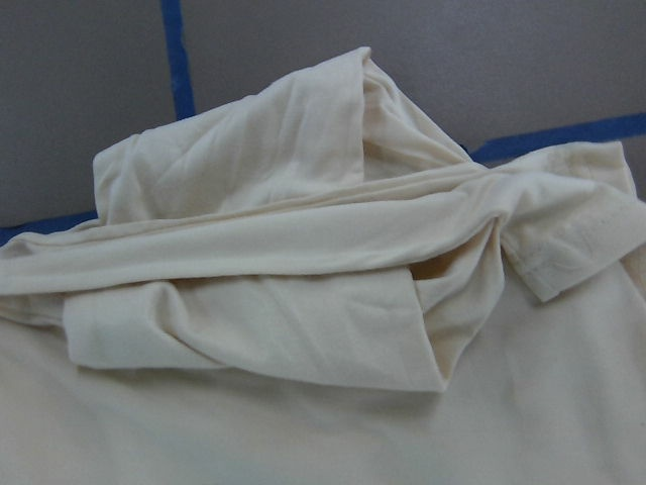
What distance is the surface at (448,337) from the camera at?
18.8cm
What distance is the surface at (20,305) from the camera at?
20.3cm
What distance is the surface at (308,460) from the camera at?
19.0cm
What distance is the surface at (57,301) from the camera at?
19.7cm
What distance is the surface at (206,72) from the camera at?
23.0cm
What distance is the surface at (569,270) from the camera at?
18.1cm
